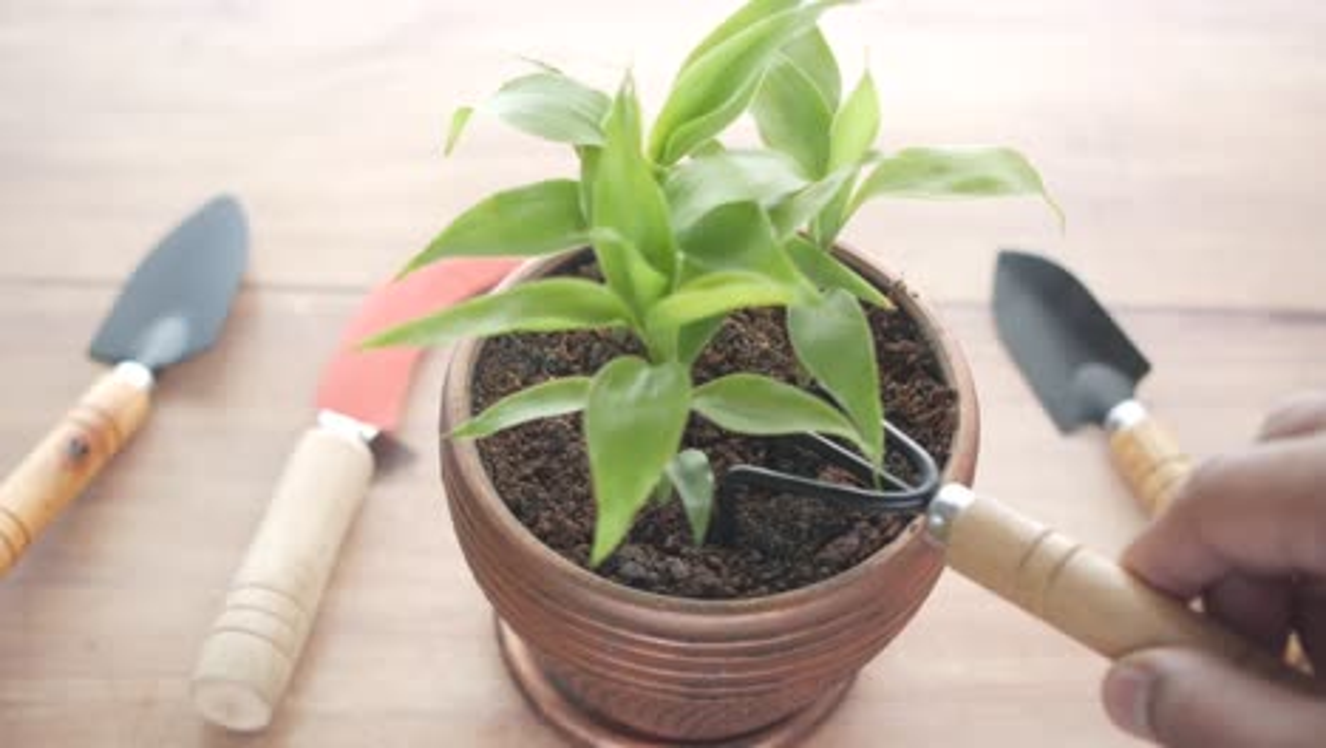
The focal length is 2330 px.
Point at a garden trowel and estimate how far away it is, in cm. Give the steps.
Position in the image: (318, 502)
Edge pixels: (216, 723), (432, 264)
Size in pixels = sqrt((432 - 216)**2 + (723 - 264)**2) = 507 px
Physical size ~ 16.2 cm
Distance from the camera = focal length * physical size / size in pixels = 2330 * 16.2 / 507 = 74.4 cm
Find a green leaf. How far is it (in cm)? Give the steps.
Position in the image: (514, 313)
Edge pixels: (366, 341), (619, 298)
Size in pixels = sqrt((619 - 366)**2 + (341 - 298)**2) = 257 px
Physical size ~ 6.6 cm
Distance from the camera = focal length * physical size / size in pixels = 2330 * 6.6 / 257 = 59.8 cm
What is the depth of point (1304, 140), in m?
0.909
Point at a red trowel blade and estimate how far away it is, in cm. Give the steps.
Position in the image: (395, 366)
Edge pixels: (332, 409), (483, 259)
Size in pixels = sqrt((483 - 332)**2 + (409 - 259)**2) = 213 px
Physical size ~ 7.3 cm
Distance from the camera = focal length * physical size / size in pixels = 2330 * 7.3 / 213 = 79.9 cm
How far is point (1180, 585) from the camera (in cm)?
63.3
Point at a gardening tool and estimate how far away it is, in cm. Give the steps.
Position in the image: (1024, 559)
Edge pixels: (735, 468), (1313, 684)
Size in pixels = sqrt((1313 - 735)**2 + (684 - 468)**2) = 617 px
Physical size ~ 16.5 cm
Distance from the camera = focal length * physical size / size in pixels = 2330 * 16.5 / 617 = 62.3 cm
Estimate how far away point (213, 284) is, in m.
0.822
